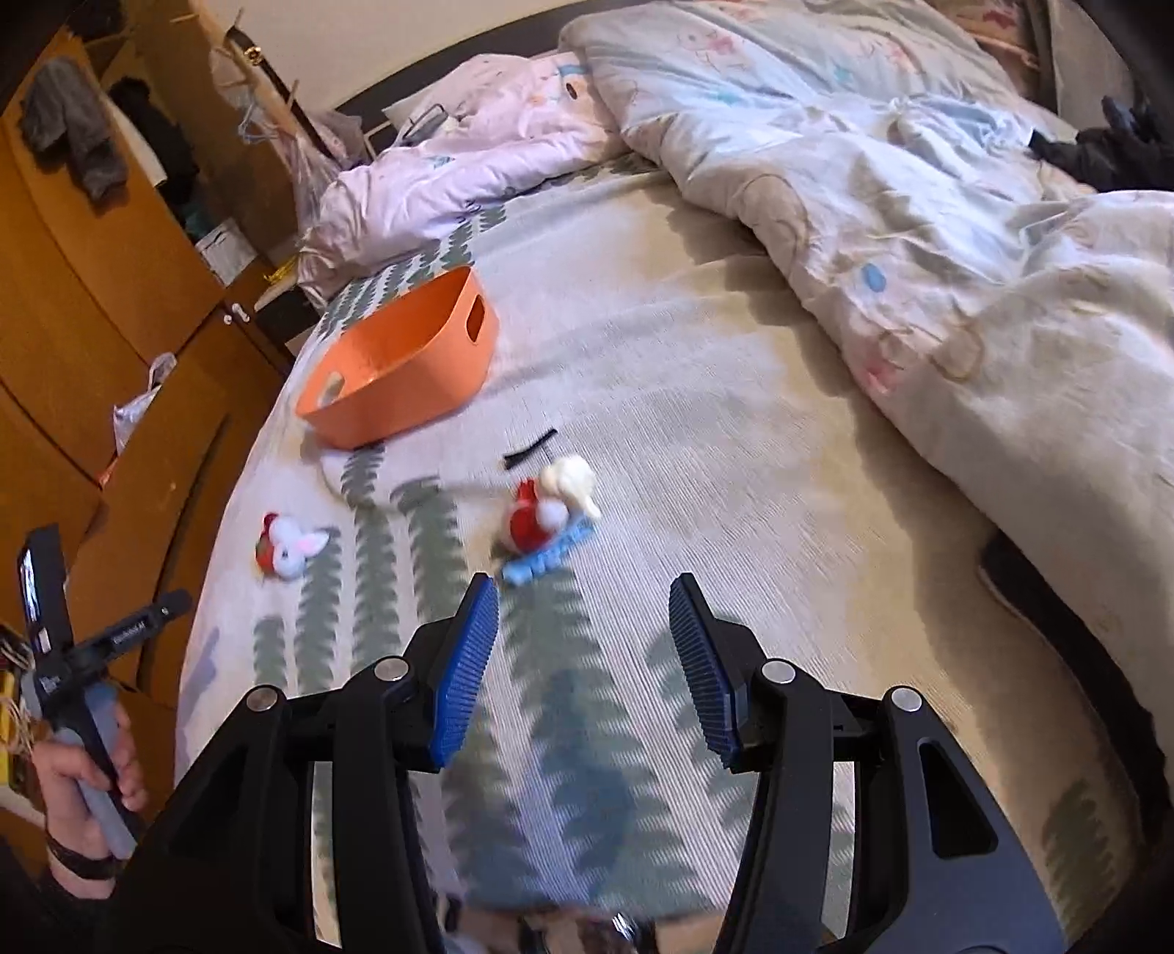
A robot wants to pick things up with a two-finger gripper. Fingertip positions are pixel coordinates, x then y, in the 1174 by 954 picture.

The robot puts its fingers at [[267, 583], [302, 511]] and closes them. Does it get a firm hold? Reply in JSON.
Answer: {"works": true}

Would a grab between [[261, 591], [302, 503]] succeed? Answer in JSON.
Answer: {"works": true}

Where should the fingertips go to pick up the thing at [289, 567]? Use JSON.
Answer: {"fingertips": [[264, 583], [297, 510]]}

